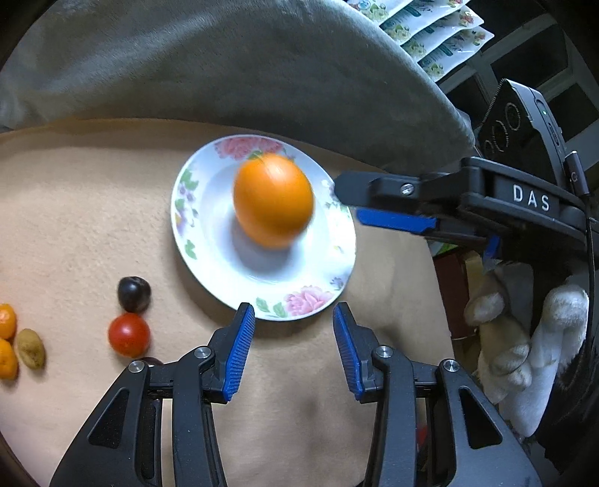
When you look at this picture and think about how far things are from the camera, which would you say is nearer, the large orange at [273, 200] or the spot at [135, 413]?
spot at [135, 413]
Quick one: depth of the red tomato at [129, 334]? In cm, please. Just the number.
10.8
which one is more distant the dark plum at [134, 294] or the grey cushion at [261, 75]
grey cushion
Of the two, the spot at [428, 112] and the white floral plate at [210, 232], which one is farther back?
spot at [428, 112]
